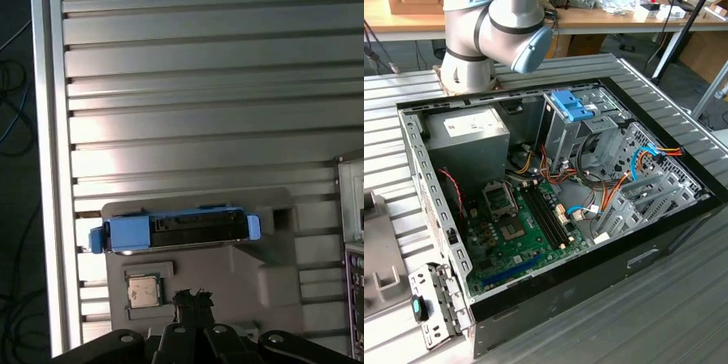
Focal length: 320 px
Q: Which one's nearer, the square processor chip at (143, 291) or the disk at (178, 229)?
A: disk
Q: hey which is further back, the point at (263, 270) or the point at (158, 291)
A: point at (158, 291)
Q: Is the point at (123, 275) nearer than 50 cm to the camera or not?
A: Yes.
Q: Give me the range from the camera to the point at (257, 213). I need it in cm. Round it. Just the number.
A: 36
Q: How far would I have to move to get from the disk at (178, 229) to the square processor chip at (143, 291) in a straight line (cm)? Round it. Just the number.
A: 16
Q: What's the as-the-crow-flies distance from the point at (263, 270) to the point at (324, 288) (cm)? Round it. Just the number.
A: 19
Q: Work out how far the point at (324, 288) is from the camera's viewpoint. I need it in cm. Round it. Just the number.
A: 38
